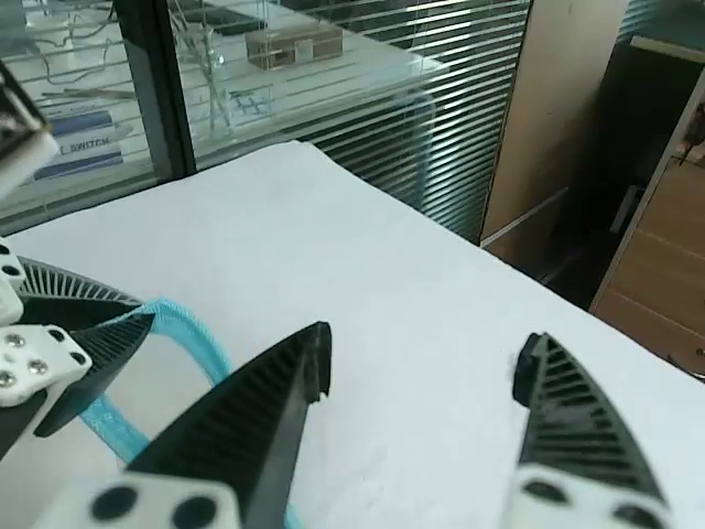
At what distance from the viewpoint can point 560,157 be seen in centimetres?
131.8

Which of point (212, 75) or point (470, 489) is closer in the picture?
point (470, 489)

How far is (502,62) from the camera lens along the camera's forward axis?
39.30 inches

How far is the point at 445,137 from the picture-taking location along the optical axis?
1021 mm

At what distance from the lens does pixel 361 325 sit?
48.8 cm

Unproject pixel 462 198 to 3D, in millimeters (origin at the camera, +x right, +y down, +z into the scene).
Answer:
(232, -154, 1160)

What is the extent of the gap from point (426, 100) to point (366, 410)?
0.70m

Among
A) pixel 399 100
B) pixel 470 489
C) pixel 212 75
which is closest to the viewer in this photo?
pixel 470 489

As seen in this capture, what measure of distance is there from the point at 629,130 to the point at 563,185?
0.783 feet

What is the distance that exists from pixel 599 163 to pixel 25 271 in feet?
5.31

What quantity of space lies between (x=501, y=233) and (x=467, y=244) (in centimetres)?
77.3

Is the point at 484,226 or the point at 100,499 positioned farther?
the point at 484,226

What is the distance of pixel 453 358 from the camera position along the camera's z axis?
463 millimetres

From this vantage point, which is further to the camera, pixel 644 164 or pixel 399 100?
pixel 644 164

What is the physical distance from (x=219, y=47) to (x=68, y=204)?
29.0 cm

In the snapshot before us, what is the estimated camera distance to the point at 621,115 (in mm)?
1412

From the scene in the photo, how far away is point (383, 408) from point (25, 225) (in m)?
0.51

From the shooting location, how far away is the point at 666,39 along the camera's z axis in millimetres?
1233

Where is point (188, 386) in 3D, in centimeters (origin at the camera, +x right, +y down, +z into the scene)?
(-14.7, 10.2, 42.0)

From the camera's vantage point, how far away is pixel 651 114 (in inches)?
53.32

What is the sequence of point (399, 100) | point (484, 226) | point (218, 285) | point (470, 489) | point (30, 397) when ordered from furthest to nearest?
point (484, 226)
point (399, 100)
point (218, 285)
point (470, 489)
point (30, 397)

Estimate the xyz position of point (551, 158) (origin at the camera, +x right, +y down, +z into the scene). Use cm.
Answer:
(48.5, -27.5, 128.4)

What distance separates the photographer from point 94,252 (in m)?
0.54
